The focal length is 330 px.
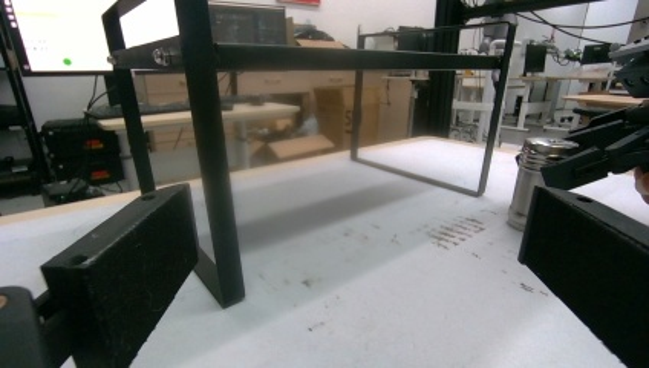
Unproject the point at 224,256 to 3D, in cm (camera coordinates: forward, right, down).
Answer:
(19.1, -5.8, 4.2)

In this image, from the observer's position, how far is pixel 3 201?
2.14 meters

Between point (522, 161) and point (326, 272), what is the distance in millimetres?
205

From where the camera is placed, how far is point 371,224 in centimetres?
31.1

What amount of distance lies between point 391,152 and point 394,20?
6.223 feet

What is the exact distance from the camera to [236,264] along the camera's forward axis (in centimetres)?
19.8

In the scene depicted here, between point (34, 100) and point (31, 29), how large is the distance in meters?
1.55

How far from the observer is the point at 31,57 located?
4.035 ft

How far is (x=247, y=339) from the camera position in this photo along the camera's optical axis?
0.18m

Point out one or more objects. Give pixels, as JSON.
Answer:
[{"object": "shaker", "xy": [536, 180]}]

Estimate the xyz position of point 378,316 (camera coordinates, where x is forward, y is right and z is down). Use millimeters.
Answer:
(196, 32, 78)

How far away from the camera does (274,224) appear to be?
311 millimetres

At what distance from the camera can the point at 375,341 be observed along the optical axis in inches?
7.01

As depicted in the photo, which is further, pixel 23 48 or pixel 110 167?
pixel 110 167

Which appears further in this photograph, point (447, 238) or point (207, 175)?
point (447, 238)

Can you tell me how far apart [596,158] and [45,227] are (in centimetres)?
46.8

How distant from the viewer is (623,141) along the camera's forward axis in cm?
24.3

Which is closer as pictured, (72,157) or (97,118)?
(97,118)
